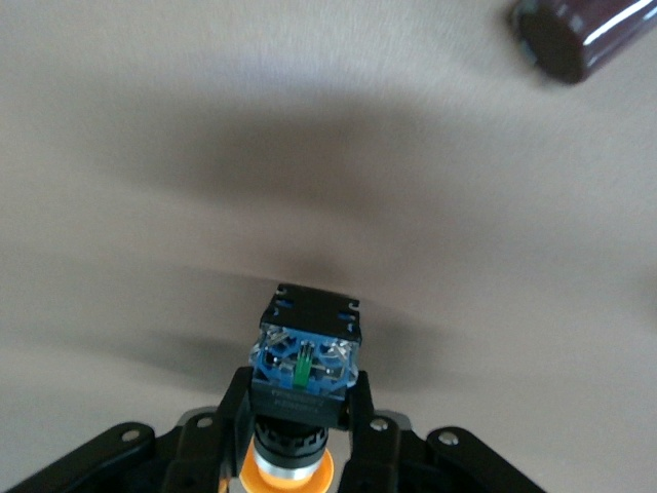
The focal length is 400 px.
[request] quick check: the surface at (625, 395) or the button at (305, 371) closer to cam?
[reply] The button at (305, 371).
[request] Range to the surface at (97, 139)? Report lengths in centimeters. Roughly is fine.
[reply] 14 cm.
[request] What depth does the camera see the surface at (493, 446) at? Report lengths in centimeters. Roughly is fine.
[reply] 19 cm.
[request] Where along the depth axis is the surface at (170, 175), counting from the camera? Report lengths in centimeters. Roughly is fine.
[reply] 14 cm.
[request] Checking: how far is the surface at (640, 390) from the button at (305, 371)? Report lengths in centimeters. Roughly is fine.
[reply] 15 cm.
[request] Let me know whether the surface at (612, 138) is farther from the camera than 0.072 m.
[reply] Yes.
